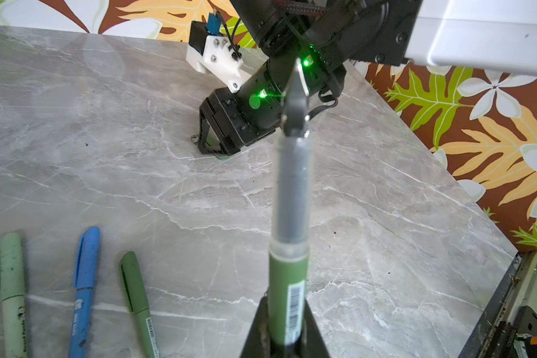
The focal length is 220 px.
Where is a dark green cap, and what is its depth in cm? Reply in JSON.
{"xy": [137, 302], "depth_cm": 20.8}
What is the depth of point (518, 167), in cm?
51.0
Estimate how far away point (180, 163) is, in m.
0.313
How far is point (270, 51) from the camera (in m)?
0.218
